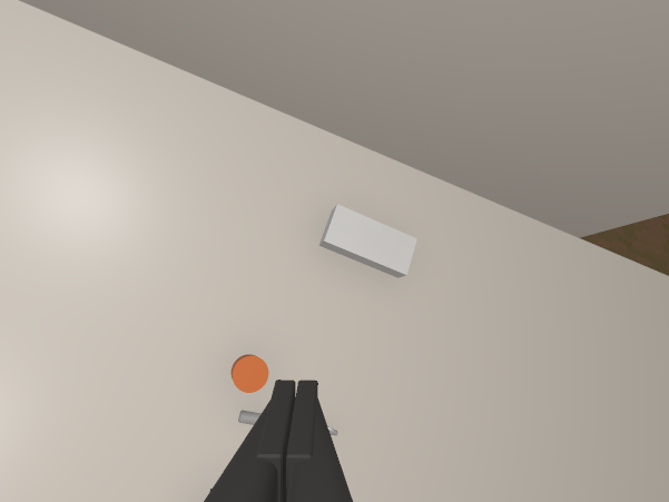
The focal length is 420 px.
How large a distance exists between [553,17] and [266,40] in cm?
44.4

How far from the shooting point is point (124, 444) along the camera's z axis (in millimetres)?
320

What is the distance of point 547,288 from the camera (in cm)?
45.2

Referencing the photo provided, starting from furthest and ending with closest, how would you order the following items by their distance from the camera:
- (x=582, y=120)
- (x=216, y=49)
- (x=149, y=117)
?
(x=216, y=49), (x=582, y=120), (x=149, y=117)

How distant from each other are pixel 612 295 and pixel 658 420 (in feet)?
0.469

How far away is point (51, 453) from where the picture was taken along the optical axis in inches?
12.08

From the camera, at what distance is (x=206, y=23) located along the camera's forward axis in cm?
71.3

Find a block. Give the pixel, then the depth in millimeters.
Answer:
(369, 242), 384 millimeters

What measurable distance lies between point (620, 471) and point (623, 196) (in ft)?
1.980

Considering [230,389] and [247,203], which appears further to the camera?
[247,203]

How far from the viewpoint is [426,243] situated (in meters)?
0.423

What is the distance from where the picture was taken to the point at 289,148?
0.403 metres

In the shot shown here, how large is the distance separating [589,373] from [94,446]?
1.550 feet

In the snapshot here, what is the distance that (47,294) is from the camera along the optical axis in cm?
32.5

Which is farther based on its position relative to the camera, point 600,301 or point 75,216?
point 600,301

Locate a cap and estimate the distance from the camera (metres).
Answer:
(249,373), 0.326 metres

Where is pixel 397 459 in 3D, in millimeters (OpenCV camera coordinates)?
(57, 185, 372)

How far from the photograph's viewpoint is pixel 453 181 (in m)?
0.975

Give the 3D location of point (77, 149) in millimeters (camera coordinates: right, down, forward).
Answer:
(-215, -85, 351)
